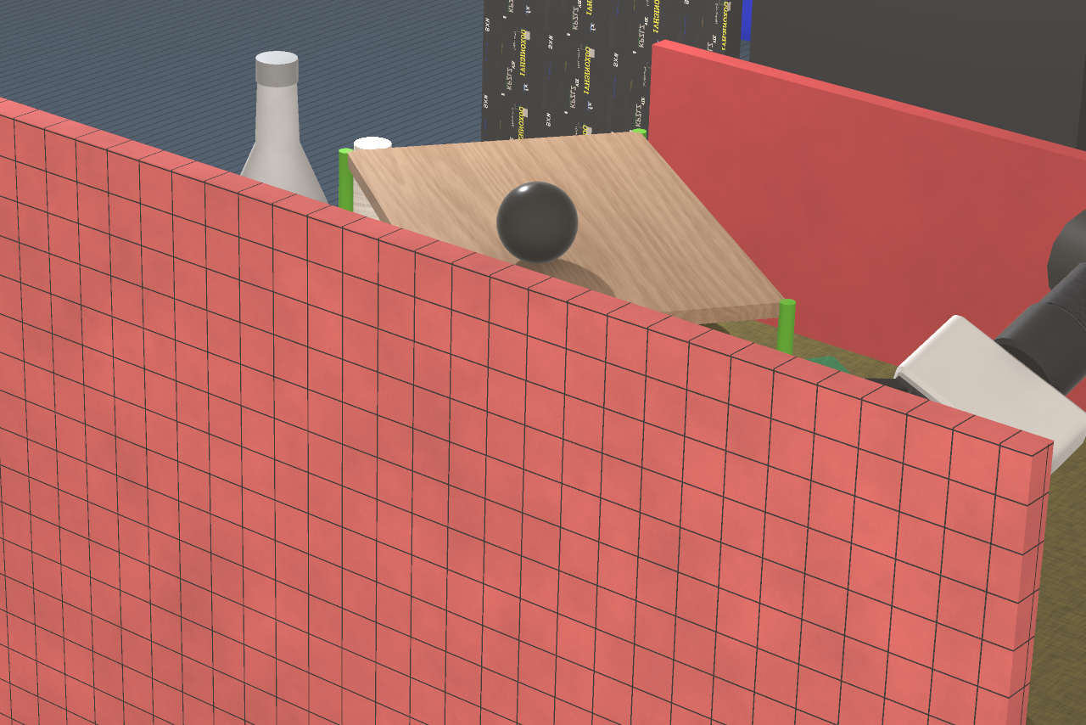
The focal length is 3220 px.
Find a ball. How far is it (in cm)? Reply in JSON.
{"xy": [537, 222], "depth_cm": 219.8}
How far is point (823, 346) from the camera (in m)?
2.602
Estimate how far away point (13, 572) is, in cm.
205.1
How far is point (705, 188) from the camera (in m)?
2.950
